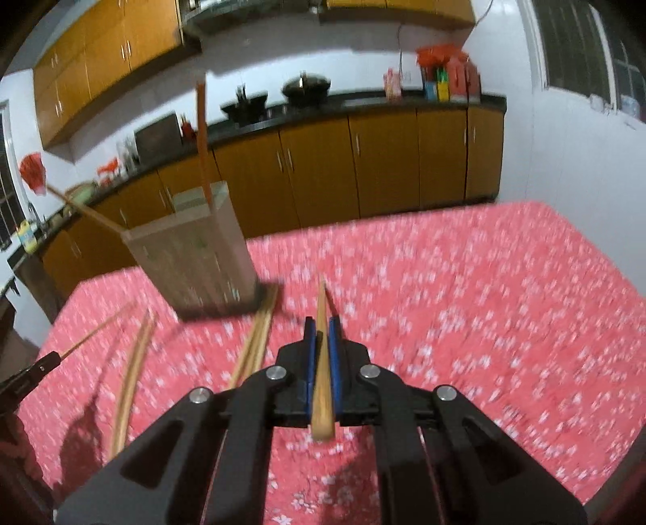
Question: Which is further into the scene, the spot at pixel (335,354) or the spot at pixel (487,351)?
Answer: spot at pixel (487,351)

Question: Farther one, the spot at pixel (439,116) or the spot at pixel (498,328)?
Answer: spot at pixel (439,116)

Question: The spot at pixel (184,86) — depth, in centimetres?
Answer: 130.4

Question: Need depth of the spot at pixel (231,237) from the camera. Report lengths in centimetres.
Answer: 24.1

